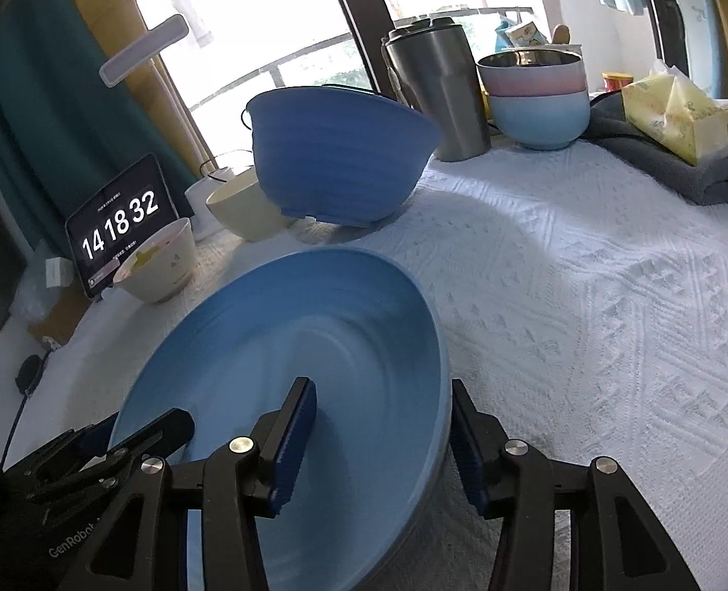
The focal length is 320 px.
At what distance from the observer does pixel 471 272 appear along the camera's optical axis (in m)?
0.180

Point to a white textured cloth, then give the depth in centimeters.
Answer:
(613, 301), 12.4 centimeters

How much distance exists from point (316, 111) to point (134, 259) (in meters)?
0.324

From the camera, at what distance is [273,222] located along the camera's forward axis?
12.55 inches

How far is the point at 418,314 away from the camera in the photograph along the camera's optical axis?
0.397ft

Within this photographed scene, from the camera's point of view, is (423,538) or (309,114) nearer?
(423,538)

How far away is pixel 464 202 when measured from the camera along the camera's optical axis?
0.796 ft

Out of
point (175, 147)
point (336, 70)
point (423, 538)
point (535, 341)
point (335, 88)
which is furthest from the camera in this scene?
point (336, 70)

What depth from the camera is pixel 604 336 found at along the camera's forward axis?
114mm

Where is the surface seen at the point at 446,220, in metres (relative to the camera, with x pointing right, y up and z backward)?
(0.063, 0.058, -0.232)

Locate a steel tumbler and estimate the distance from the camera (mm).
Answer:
(438,90), 266 mm

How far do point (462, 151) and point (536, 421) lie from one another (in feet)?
0.961

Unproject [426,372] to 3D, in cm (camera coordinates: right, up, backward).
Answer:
(2.2, -2.8, -11.1)

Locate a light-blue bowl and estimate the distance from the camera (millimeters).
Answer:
[536, 101], 220 millimeters

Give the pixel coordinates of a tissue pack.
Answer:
(680, 116)

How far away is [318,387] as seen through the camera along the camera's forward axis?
141 mm

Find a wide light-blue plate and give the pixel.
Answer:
(330,327)

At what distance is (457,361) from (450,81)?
10.83 inches

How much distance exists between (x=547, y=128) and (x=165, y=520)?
366mm

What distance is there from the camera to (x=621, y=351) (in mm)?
105

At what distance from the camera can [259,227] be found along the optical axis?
31.6 centimetres

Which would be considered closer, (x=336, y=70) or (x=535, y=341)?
(x=535, y=341)

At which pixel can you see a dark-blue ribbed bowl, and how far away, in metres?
(330, 157), 0.186 metres
